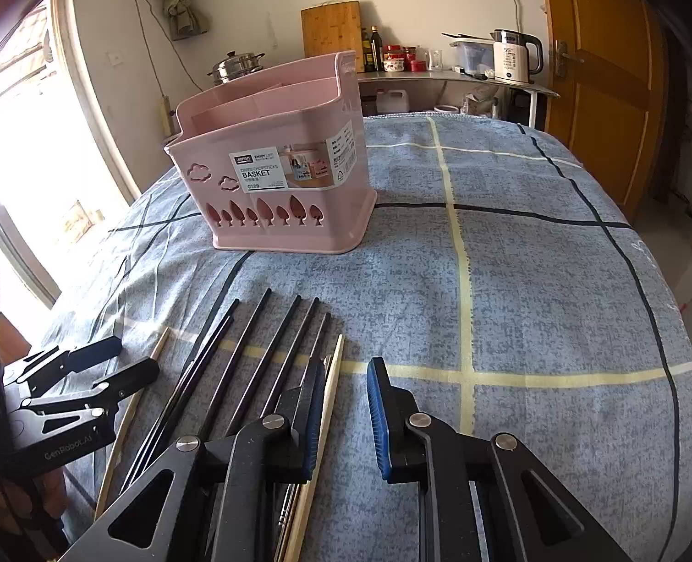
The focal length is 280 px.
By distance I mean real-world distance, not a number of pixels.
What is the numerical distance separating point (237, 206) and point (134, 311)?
0.453 ft

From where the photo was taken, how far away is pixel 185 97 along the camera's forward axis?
3.841 ft

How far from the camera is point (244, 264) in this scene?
21.9cm

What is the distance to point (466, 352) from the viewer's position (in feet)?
0.453

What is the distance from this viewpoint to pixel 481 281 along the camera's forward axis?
16.7 centimetres

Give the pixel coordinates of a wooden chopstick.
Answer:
[320,428]

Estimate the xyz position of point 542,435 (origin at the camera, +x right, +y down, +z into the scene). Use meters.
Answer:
(0.097, 0.074, 0.097)

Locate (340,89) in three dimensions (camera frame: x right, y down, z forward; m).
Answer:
(-0.003, -0.121, 0.148)

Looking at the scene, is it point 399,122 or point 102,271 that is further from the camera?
point 399,122

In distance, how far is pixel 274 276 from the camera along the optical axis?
0.202 meters

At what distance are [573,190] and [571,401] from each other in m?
0.248

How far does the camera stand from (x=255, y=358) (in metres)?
0.159

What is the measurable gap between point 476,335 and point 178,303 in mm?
218

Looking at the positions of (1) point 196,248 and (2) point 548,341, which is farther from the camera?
(1) point 196,248

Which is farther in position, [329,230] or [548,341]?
[329,230]

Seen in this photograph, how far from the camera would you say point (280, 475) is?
61 millimetres

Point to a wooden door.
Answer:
[606,90]

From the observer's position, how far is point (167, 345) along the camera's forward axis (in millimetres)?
175

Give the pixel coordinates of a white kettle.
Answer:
[512, 55]

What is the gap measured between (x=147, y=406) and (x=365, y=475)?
14.9 cm
